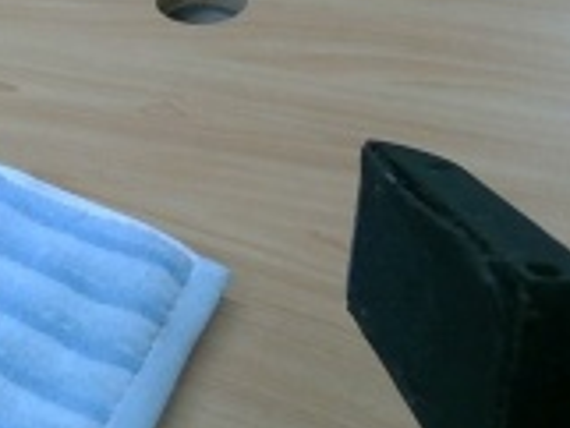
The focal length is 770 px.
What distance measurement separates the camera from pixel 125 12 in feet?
1.317

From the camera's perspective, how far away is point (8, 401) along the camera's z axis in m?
0.221

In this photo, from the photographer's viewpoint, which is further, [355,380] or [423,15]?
[423,15]

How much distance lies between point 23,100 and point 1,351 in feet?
0.496

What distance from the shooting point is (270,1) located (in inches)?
16.37

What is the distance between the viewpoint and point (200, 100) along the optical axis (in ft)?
1.149

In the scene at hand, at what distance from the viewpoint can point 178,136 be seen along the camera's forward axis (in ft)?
1.088

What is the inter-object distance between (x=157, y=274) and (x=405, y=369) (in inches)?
6.64

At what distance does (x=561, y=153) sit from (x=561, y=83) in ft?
0.169

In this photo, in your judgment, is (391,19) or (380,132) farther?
(391,19)

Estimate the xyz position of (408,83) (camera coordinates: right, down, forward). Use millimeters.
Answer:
(54, -60, 370)

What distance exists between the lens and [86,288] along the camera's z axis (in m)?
0.248

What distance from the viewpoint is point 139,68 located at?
0.365 m

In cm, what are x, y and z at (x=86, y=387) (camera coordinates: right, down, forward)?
(-5.9, 5.2, 22.6)

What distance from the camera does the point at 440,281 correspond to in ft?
0.275

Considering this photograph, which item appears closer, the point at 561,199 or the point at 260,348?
the point at 260,348

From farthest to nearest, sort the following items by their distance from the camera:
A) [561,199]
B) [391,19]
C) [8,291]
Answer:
1. [391,19]
2. [561,199]
3. [8,291]

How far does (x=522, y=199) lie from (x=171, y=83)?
154 mm

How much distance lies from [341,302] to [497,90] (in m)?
0.147

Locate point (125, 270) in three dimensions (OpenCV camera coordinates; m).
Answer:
(-0.052, 0.019, 0.251)

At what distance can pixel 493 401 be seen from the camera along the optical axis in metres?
0.078

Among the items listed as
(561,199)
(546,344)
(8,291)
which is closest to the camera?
(546,344)

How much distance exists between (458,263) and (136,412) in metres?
0.162
